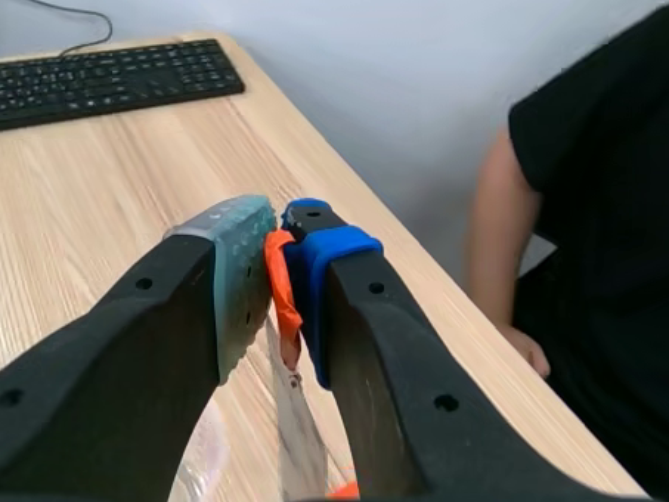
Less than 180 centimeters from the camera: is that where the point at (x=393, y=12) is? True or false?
True

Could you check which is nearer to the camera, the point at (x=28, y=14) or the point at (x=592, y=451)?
point at (x=592, y=451)

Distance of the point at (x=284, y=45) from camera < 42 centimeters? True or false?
False

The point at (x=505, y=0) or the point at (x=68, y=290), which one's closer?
point at (x=68, y=290)

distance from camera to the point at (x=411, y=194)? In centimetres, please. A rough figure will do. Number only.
99

